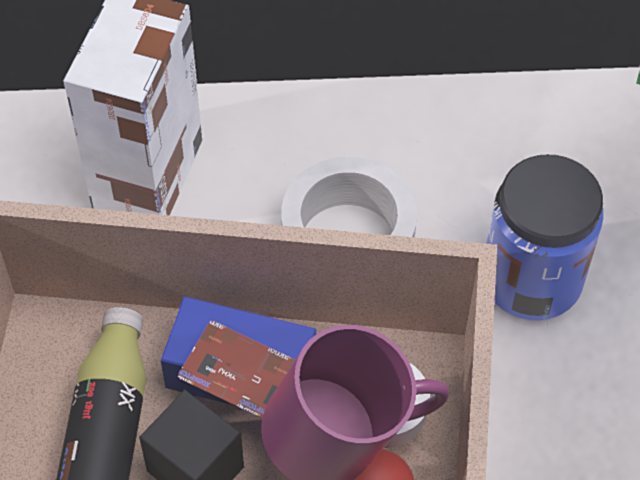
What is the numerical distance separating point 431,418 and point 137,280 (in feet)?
0.809

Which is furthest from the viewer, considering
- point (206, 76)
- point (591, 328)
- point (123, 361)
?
point (206, 76)

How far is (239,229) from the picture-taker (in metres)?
1.120

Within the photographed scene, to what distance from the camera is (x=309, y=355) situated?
104.4 centimetres

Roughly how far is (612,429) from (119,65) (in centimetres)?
45.6

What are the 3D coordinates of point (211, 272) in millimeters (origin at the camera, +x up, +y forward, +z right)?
(-24, 1166, -81)

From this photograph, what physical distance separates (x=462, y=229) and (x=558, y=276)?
128 mm

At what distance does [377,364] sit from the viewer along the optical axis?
3.458ft

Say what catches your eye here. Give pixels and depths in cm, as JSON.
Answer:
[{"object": "block", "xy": [191, 443], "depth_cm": 109.1}, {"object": "card", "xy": [235, 368], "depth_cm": 113.2}]

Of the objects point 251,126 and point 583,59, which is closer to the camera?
point 251,126

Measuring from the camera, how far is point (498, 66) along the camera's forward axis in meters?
1.842

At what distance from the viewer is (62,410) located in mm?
1173

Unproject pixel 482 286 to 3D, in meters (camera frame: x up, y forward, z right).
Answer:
(-0.033, 1.097, 0.115)

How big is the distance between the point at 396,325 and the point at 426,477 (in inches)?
4.95

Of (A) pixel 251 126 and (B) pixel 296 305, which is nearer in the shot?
(B) pixel 296 305

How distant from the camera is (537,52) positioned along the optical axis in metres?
1.823

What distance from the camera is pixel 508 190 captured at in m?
1.136

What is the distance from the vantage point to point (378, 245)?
1.114 m
